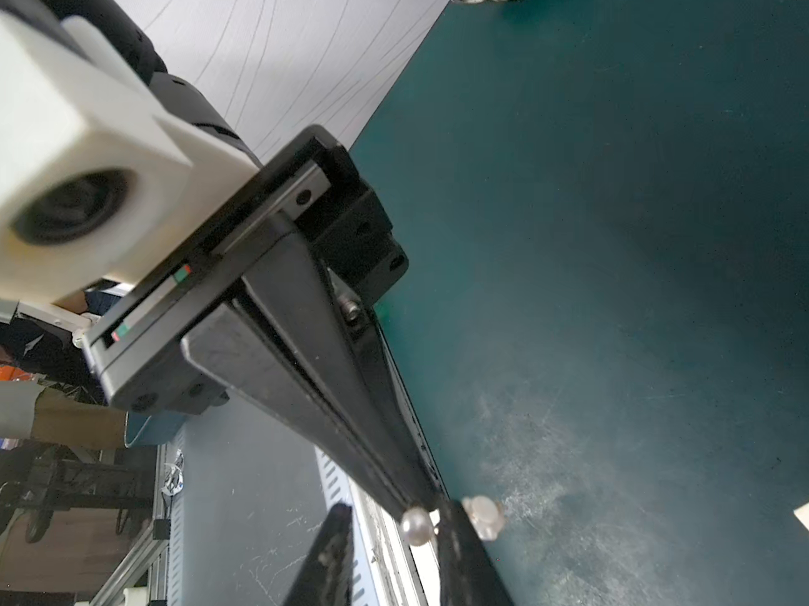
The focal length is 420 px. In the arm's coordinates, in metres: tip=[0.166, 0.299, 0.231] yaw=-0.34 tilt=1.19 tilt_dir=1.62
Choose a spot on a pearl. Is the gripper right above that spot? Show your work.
Pearl: at (416, 524)
Spot straight below the gripper: (413, 534)
Error right in the picture ≈ 0.002 m
Error up in the picture ≈ 0.002 m
Picture right, in the arm's axes = (cos(yaw), sin(yaw)) = (cos(-0.34), sin(-0.34)) = (0.943, -0.333)
Picture up, in the arm's axes = (-sin(yaw), cos(yaw)) = (0.333, 0.943)
Move = error right × picture right + error up × picture up = 0.002 × (0.943, -0.333) + 0.002 × (0.333, 0.943) = (0.003, 0.001) m
Goal = tip + move = (0.166, 0.299) + (0.003, 0.001) = (0.169, 0.300) m
Length of the move = √(0.003² + 0.001²) = 0.003 m
Lined up (within 0.02 m)? 0.003 < 0.02, so yes
